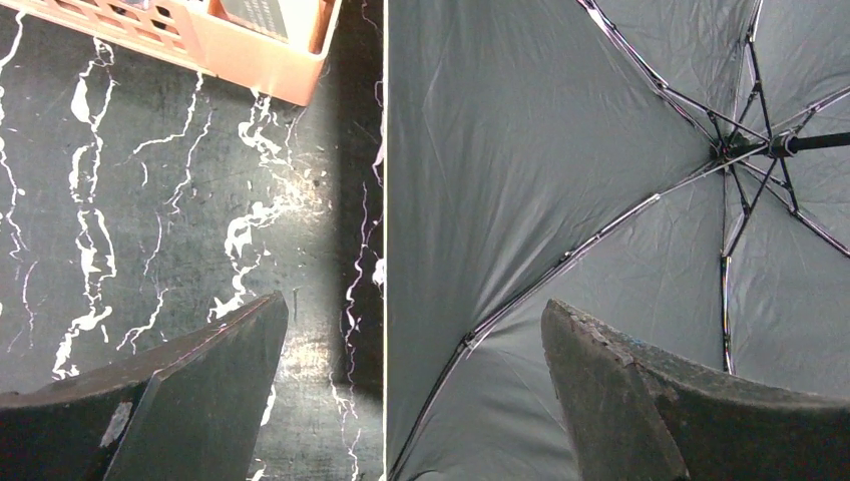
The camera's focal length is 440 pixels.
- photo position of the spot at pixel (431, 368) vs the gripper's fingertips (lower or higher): lower
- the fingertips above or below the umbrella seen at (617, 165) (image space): below
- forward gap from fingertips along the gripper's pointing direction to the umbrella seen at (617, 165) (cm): 23.6
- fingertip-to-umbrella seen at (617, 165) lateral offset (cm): right: 19.2
